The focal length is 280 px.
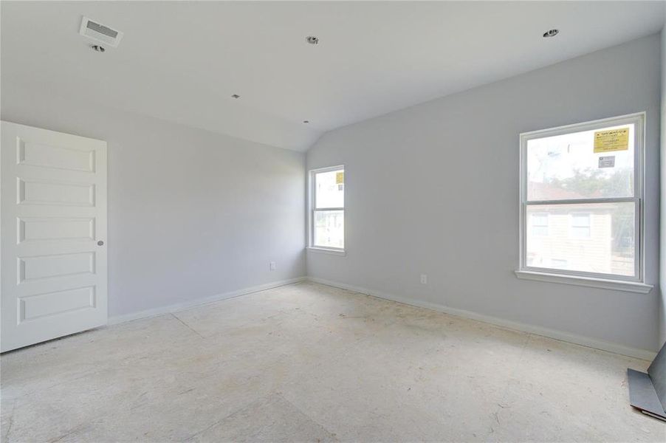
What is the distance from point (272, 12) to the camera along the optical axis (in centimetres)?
204

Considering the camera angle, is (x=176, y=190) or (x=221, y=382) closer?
(x=221, y=382)

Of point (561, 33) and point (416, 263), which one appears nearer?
point (561, 33)

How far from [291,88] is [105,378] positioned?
3.22m

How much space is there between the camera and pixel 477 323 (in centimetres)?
320

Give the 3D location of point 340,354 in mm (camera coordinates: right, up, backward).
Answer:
(69, -1187, -2502)

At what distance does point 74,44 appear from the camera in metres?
2.36

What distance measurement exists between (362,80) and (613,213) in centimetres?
272

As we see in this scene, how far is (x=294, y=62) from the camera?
2703mm

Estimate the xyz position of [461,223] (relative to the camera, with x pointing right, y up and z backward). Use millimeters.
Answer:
(1558, -22, -3416)

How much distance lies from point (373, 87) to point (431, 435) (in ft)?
10.7

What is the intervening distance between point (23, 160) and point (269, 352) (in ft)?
9.45

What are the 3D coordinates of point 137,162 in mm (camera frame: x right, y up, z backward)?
(-2364, 710, -3398)

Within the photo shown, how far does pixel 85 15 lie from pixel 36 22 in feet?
1.35

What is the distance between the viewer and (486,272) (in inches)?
127

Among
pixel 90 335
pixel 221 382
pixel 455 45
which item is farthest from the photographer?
pixel 90 335

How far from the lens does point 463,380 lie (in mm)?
2102

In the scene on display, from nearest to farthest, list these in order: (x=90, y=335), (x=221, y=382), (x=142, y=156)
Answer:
1. (x=221, y=382)
2. (x=90, y=335)
3. (x=142, y=156)

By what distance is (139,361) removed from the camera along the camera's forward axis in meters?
2.39

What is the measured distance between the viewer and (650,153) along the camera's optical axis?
2.35 m

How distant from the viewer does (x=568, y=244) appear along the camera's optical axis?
2771mm

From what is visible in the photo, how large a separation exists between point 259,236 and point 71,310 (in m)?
2.40

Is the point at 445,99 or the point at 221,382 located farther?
the point at 445,99
